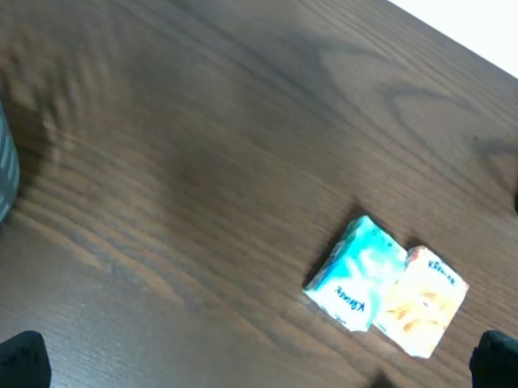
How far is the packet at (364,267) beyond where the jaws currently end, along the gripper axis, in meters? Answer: 0.206 meters or so.
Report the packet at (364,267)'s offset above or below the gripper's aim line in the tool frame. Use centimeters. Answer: The gripper should go 11.9 centimeters down.
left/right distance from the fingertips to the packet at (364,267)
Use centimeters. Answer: About 8.1 centimeters to the right.
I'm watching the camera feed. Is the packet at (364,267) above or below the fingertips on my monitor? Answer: The packet at (364,267) appears above the fingertips in the picture.
